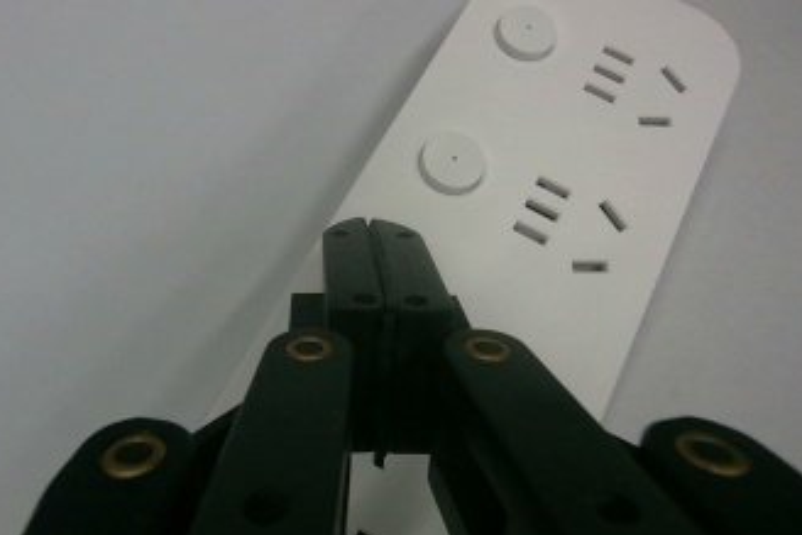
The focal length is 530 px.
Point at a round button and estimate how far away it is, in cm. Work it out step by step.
Position in the image: (453, 164)
Endpoints: (424, 149), (481, 178)
Span in the image = √((481 − 424)² + (178 − 149)²) = 64 px
Physical span ≈ 1.4 cm
Distance from the camera = focal length × physical span / span in the image = 530 × 1.4 / 64 = 11.6 cm
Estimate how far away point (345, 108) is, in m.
0.162
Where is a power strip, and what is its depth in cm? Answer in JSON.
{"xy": [536, 164], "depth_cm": 12.3}
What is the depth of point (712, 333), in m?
0.144
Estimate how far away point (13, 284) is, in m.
0.142
